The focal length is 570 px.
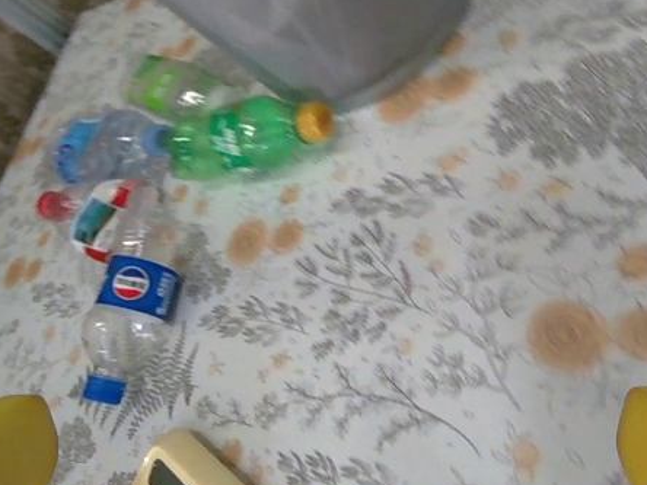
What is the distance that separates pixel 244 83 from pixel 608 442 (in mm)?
441

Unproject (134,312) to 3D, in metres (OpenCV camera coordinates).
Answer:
(-0.148, 0.054, 0.452)

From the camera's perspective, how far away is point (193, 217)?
1.727 ft

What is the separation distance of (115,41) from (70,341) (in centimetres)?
43.4

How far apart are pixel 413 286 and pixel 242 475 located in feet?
0.56

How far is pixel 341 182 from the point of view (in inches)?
17.41

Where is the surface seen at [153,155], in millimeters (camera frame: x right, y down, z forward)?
(-164, -85, 547)

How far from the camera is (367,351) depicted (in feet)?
1.23

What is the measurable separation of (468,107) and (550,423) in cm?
21.7

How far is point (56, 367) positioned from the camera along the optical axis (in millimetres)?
554

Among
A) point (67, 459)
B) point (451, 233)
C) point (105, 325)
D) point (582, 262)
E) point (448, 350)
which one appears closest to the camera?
point (582, 262)

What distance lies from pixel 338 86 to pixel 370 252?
0.14 meters

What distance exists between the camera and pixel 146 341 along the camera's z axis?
46.3 centimetres

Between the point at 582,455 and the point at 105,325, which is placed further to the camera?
the point at 105,325

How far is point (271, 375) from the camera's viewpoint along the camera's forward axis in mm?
410

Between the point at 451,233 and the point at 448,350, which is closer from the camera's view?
the point at 448,350

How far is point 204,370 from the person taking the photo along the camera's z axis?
1.468 feet

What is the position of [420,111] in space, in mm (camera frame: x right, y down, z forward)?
(74, -100, 426)

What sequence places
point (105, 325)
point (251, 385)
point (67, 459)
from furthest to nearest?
point (67, 459) → point (105, 325) → point (251, 385)

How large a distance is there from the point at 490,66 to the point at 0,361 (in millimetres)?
569

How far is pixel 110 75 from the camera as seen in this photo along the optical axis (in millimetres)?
741

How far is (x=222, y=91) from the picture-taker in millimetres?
513

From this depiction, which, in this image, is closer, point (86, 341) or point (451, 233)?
point (451, 233)
